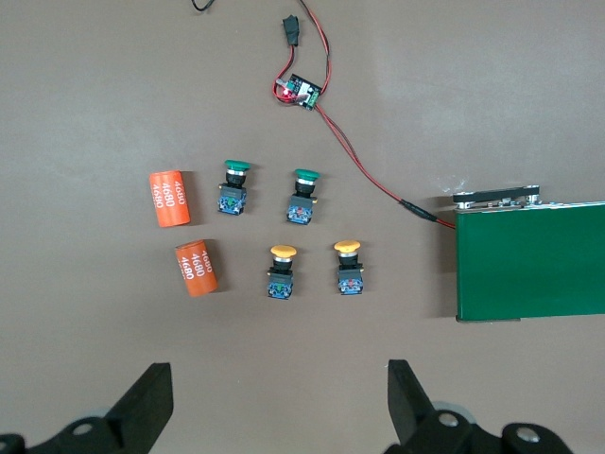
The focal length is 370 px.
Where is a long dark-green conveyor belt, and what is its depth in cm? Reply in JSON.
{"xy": [528, 260], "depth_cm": 48.1}
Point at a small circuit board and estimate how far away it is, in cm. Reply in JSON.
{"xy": [297, 91], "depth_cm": 52.9}
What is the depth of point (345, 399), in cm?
61.3
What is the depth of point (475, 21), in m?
0.503
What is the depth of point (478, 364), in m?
0.584
